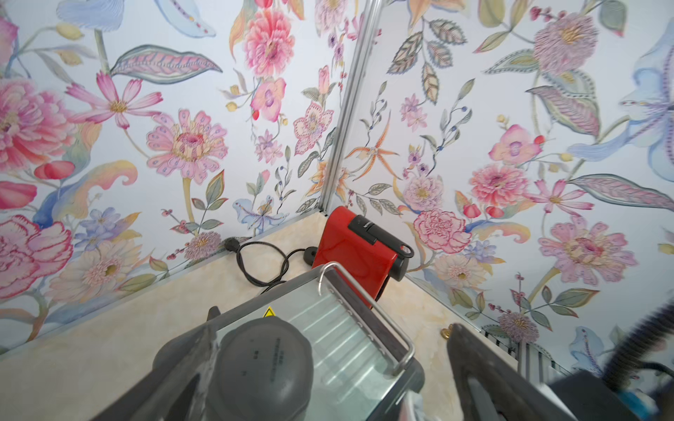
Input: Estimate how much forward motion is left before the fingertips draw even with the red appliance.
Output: 0.351 m.
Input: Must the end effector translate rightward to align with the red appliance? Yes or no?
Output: Yes.
